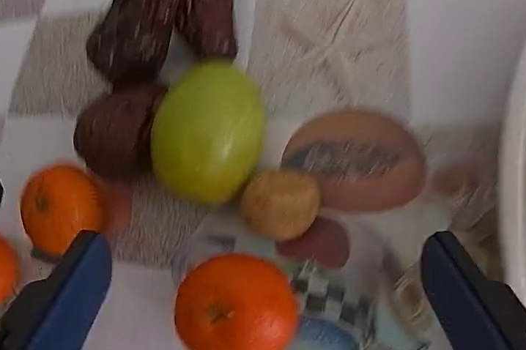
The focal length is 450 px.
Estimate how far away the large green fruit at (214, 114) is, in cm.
14.6
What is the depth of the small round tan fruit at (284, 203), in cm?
14.4
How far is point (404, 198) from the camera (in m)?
0.146
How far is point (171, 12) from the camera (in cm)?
16.1
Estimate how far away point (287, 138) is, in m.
0.165
